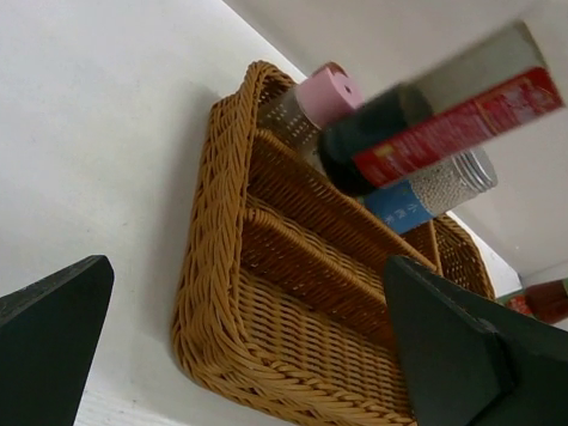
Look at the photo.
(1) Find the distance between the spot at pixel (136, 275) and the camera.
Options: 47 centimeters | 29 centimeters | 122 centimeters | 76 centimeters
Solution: 29 centimeters
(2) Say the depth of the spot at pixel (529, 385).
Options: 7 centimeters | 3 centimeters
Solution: 7 centimeters
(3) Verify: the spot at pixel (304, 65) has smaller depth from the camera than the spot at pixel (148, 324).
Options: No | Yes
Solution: No
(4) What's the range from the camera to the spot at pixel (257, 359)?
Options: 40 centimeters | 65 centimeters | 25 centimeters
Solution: 25 centimeters
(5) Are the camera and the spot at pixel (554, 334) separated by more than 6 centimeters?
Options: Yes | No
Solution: Yes
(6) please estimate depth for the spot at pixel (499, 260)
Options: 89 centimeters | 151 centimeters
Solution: 89 centimeters
